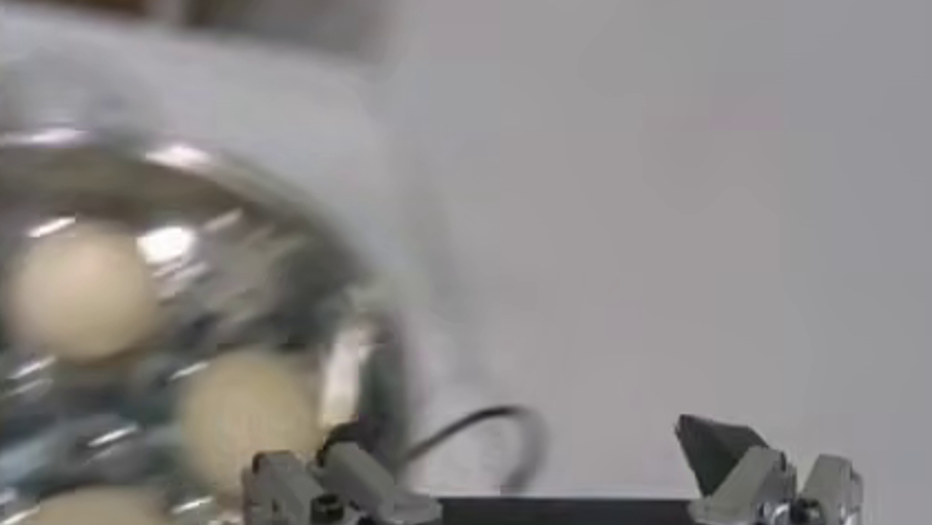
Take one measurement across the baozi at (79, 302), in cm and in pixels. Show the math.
Real size ≈ 7.2 cm
Opposite edges: (79, 222), (79, 362)
Apparent size = 362 - 222 = 140 px
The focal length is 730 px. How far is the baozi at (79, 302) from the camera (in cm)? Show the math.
Depth = focal length * real size / apparent size = 730 * 7.2 / 140 = 37.5 cm
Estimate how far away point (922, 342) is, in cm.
31.2
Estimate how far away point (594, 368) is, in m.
0.528
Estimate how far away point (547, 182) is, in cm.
59.7
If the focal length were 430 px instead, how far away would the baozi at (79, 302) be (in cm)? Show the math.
Depth = focal length * real size / apparent size = 430 * 7.2 / 140 = 22.1 cm
